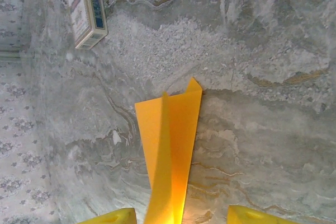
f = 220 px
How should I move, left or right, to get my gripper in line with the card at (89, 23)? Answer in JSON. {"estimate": "left"}
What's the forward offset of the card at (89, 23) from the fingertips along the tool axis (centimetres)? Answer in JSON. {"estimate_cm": 18.8}
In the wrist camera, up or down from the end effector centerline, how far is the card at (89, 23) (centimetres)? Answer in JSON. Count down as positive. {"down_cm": -8.1}
